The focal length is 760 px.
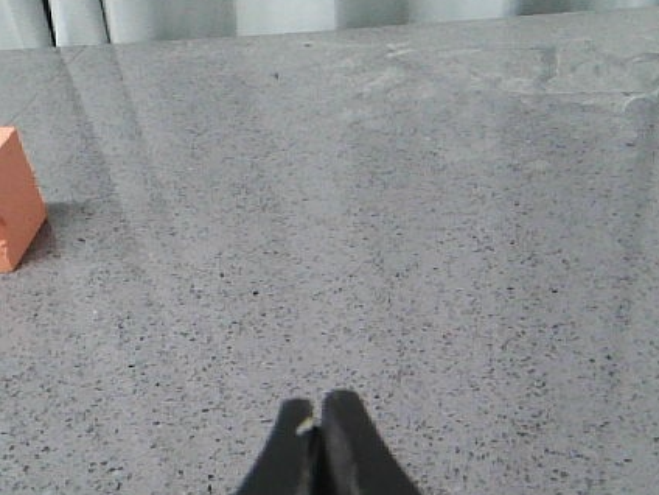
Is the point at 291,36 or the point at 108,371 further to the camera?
the point at 291,36

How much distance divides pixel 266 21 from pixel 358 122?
24.4 centimetres

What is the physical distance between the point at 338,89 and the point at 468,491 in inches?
15.46

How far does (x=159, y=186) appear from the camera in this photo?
498mm

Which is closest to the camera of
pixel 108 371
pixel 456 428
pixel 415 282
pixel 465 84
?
pixel 456 428

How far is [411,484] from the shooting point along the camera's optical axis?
0.277 feet

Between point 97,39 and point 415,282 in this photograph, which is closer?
point 415,282

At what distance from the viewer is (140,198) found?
0.49m

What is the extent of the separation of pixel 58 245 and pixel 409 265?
0.21 metres

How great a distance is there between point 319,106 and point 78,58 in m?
0.28

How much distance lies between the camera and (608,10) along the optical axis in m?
0.70

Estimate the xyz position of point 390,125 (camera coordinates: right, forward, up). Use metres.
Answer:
(0.044, 0.545, 0.087)

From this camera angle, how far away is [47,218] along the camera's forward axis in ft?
1.55

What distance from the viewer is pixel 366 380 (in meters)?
0.33

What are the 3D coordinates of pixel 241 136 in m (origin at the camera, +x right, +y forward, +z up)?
(-0.063, 0.551, 0.080)

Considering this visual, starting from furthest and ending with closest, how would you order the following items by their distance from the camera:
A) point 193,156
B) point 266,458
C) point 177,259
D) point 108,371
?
point 193,156, point 177,259, point 108,371, point 266,458

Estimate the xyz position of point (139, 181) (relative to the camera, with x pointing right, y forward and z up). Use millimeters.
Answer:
(-126, 505, 44)

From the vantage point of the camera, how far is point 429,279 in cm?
38.9

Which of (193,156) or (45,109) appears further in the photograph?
(45,109)

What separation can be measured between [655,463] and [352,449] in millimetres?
230

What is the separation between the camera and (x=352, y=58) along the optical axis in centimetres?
66.1

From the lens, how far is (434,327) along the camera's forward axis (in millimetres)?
358

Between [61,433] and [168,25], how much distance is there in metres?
0.52
